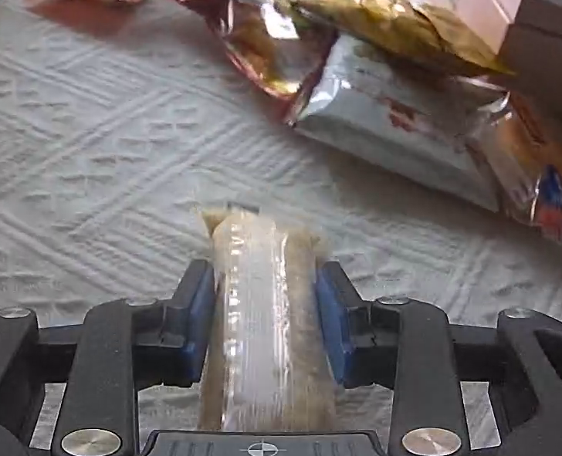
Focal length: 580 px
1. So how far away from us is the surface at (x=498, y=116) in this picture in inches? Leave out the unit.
10.0
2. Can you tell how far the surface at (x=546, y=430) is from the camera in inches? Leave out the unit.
2.5
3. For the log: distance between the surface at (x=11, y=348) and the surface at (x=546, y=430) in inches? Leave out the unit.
3.0
